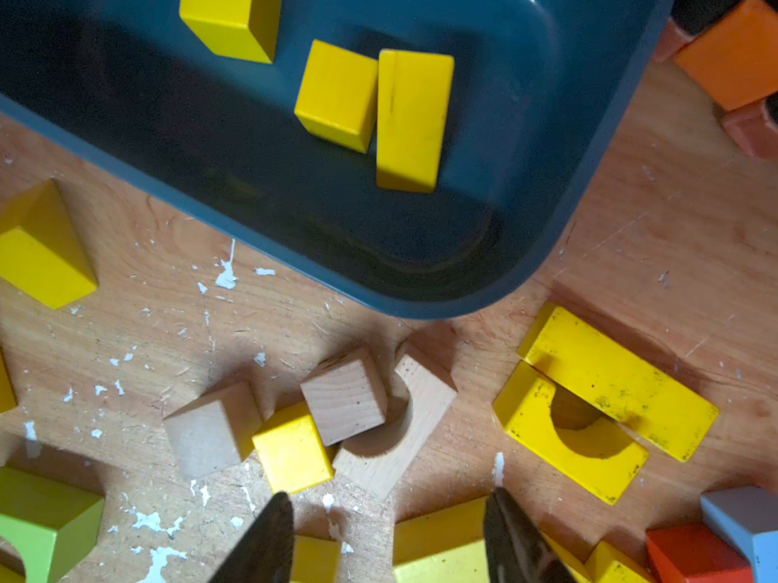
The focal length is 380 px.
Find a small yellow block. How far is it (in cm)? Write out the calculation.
Location: (565, 348)
Edges: (599, 409), (634, 355)
Size in pixels = sqrt((634 - 599)**2 + (409 - 355)**2) = 64 px
Actual size ~ 2.9 cm
Distance = focal length * actual size / size in pixels = 380 * 2.9 / 64 = 17.2 cm
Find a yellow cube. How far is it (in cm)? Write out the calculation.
Location: (338, 88)
Edges: (300, 86), (374, 106)
Size in pixels = sqrt((374 - 300)**2 + (106 - 86)**2) = 77 px
Actual size ~ 3.2 cm
Distance = focal length * actual size / size in pixels = 380 * 3.2 / 77 = 15.8 cm
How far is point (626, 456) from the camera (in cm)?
16.5
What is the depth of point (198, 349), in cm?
20.1
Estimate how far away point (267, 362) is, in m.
0.20
